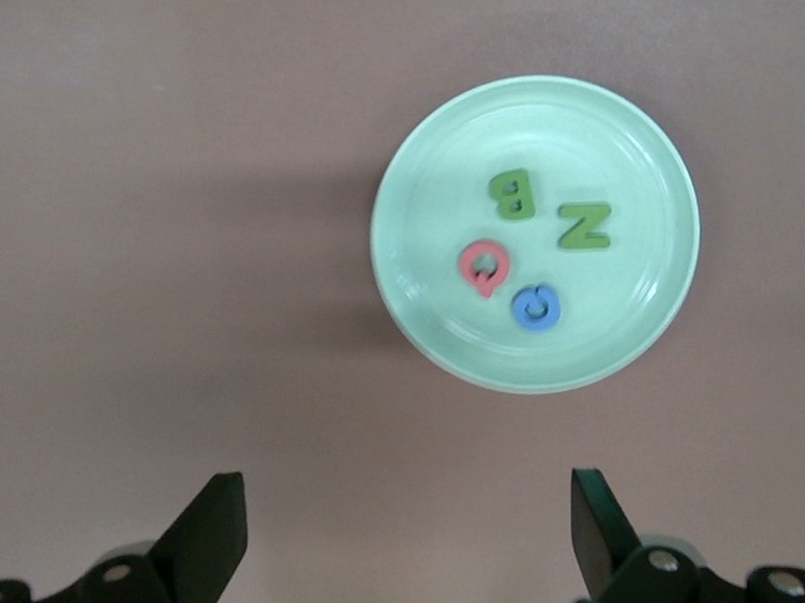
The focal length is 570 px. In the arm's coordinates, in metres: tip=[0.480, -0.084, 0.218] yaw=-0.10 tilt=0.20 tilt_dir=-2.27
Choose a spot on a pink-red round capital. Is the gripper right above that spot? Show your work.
Pink-red round capital: pixel (483, 268)
Going straight down, the gripper lands at: (462, 275)
Gap right in the picture ≈ 0.014 m
Gap up in the picture ≈ 0.003 m
Picture right, in the arm's axes = (cos(yaw), sin(yaw)) = (cos(-0.10), sin(-0.10)) = (0.995, -0.100)
Picture up, in the arm's axes = (-sin(yaw), cos(yaw)) = (0.100, 0.995)
Move = gap right × picture right + gap up × picture up = 0.014 × (0.995, -0.100) + 0.003 × (0.100, 0.995) = (0.014, 0.002) m
Target = tip + move = (0.480, -0.084) + (0.014, 0.002) = (0.494, -0.082) m
Length of the move = √(0.014² + 0.002²) = 0.014 m
Lined up (within 0.02 m)? 0.014 < 0.02, so yes
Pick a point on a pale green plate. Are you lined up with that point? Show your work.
Pale green plate: pixel (616, 141)
Going straight down, the gripper lands at: (462, 275)
Gap right in the picture ≈ 0.092 m
Gap up in the picture ≈ 0.085 m
Picture right, in the arm's axes = (cos(yaw), sin(yaw)) = (cos(-0.10), sin(-0.10)) = (0.995, -0.100)
Picture up, in the arm's axes = (-sin(yaw), cos(yaw)) = (0.100, 0.995)
Move = gap right × picture right + gap up × picture up = 0.092 × (0.995, -0.100) + 0.085 × (0.100, 0.995) = (0.100, 0.075) m
Target = tip + move = (0.480, -0.084) + (0.100, 0.075) = (0.580, -0.009) m
Length of the move = √(0.100² + 0.075²) = 0.125 m
Lined up (within 0.02 m)? 0.125 ≥ 0.02, so no
